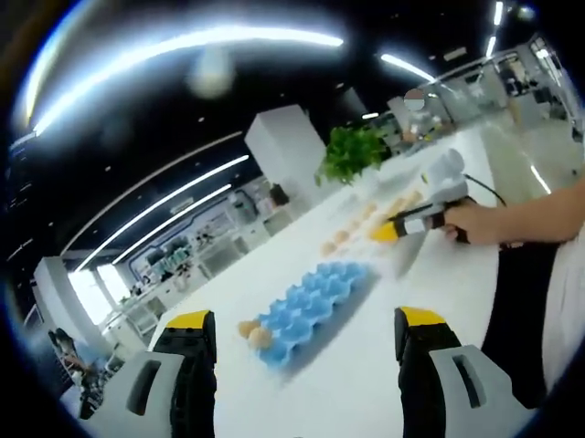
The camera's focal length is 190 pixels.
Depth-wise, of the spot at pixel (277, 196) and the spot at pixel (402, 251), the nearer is the spot at pixel (402, 251).
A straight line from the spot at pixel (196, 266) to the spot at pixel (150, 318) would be 4 feet long.
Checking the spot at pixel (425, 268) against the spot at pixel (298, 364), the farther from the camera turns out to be the spot at pixel (425, 268).
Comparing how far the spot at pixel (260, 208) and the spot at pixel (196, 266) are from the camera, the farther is the spot at pixel (260, 208).
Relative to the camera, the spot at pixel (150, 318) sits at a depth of 6 feet.
